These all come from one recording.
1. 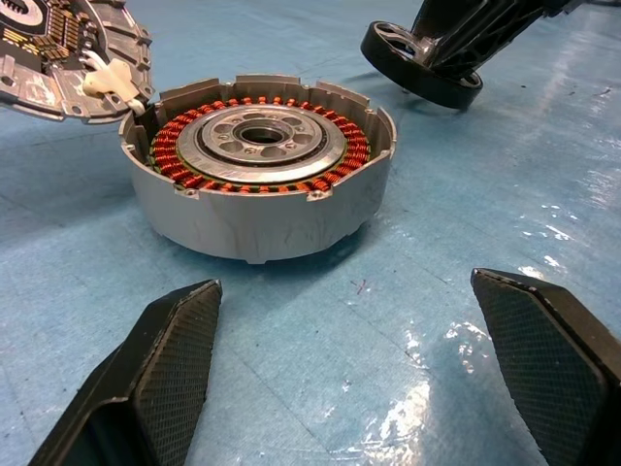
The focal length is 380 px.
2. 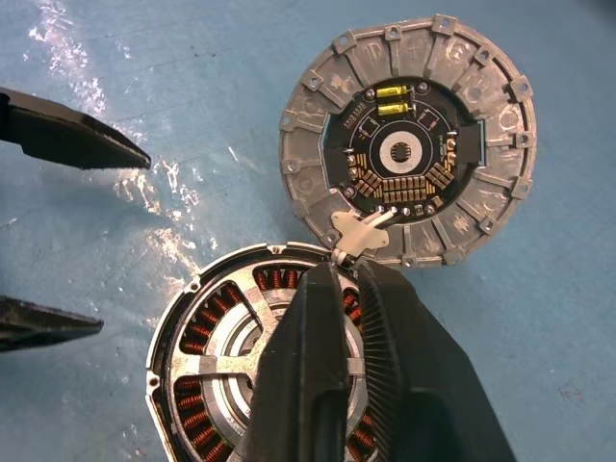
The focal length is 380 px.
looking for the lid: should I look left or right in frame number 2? Right.
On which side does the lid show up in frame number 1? Left.
